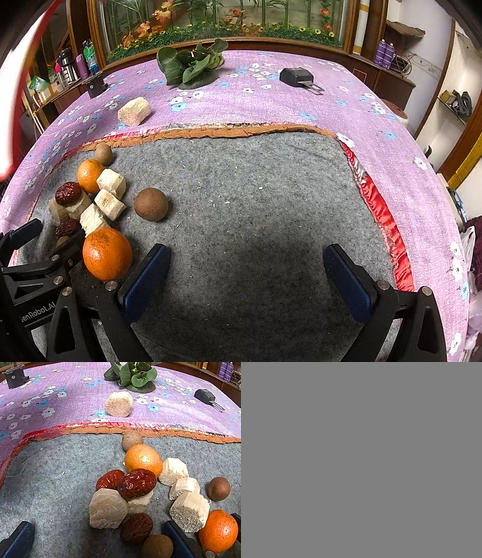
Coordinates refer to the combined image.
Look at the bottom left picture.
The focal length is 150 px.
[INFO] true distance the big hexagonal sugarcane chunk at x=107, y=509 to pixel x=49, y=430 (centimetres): 12.6
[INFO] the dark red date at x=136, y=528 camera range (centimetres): 9.2
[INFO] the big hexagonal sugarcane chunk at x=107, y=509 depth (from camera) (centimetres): 9.4
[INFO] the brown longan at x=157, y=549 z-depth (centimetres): 8.0
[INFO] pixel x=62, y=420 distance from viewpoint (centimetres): 20.0
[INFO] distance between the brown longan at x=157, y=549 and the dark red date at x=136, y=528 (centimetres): 2.0
